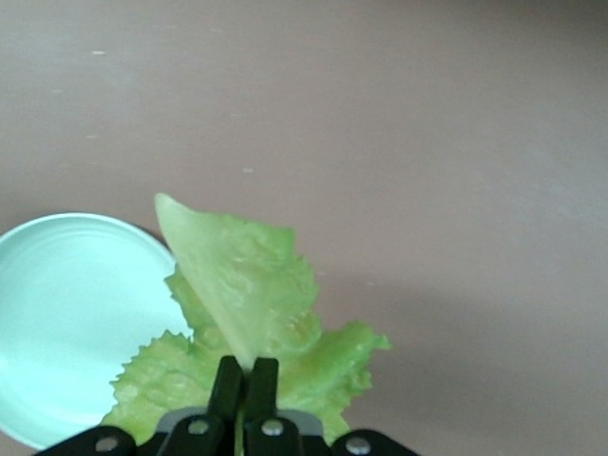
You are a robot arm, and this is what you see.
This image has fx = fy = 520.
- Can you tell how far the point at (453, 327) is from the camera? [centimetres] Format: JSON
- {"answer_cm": 45.8}
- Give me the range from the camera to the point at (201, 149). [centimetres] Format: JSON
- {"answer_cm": 42.8}
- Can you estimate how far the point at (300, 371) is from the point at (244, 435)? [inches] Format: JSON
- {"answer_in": 1.7}
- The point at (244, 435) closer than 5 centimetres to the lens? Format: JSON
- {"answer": false}
